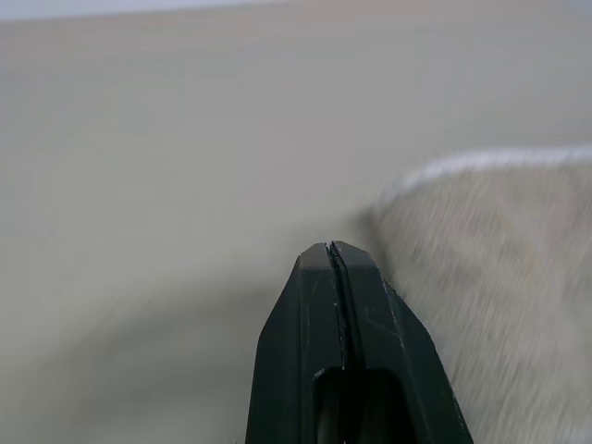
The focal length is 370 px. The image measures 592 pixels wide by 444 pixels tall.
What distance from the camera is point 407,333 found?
0.063 m

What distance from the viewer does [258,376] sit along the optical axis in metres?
0.058

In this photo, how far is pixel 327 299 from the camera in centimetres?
6.9

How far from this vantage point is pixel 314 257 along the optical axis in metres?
0.084

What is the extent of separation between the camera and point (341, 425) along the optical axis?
0.063 metres

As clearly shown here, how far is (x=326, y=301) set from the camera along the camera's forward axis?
68 millimetres

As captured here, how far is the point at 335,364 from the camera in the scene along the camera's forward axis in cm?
5.8

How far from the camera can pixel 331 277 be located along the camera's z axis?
2.92 inches
